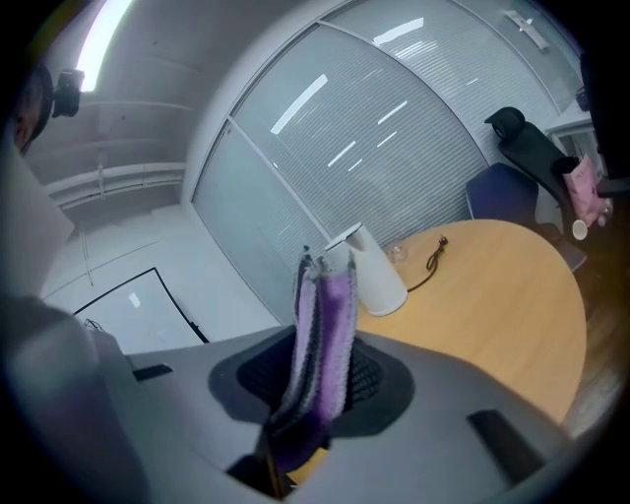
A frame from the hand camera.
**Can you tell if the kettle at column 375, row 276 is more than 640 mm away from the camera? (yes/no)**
No.

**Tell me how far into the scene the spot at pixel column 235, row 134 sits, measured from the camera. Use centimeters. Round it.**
Approx. 97 cm.

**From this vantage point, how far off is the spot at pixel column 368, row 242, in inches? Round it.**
Approx. 14 in.

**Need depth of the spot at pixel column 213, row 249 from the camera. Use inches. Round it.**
Approx. 59 in.

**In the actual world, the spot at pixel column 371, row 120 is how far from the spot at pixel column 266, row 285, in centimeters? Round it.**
Approx. 156 cm.

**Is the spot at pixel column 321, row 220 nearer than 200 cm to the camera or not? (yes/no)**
Yes.

